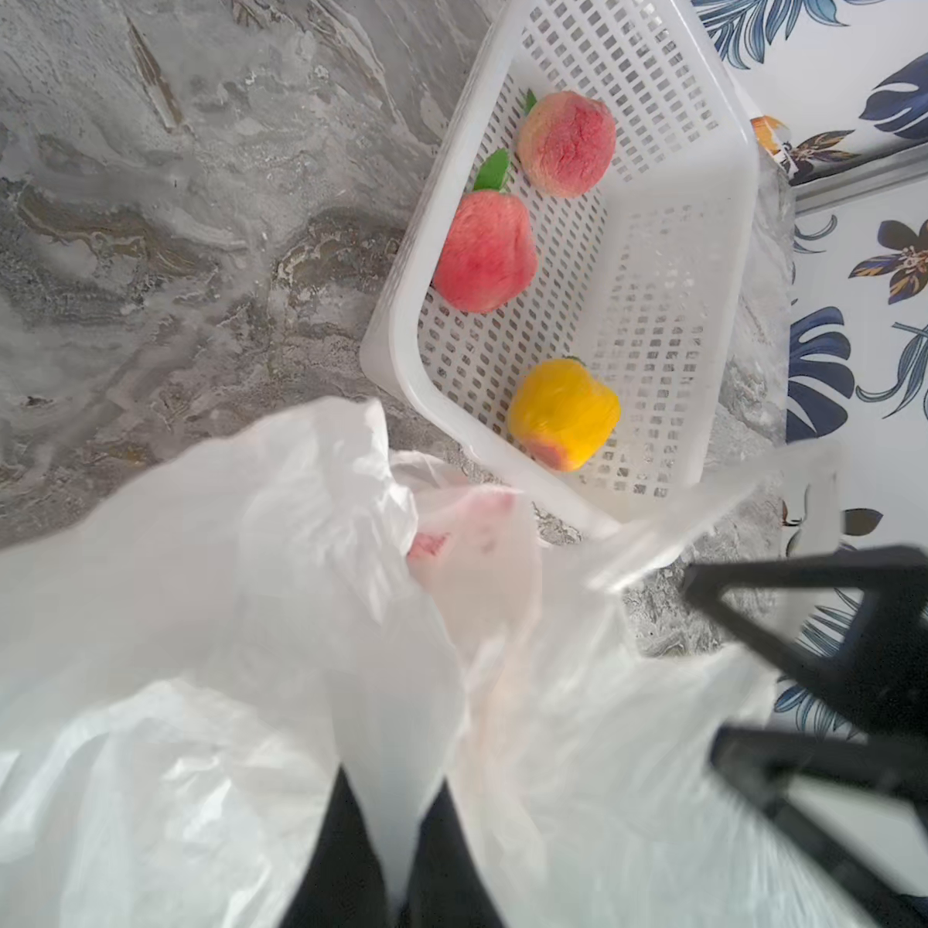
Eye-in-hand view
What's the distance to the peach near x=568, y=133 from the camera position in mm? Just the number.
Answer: 372
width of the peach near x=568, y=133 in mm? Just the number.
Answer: 71
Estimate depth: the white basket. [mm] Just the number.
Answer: 457
